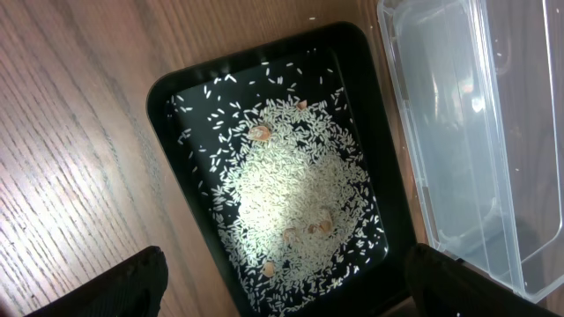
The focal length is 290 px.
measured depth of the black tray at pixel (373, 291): 32.3 cm
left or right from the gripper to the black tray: right
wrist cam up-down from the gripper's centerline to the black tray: down 20.4 cm
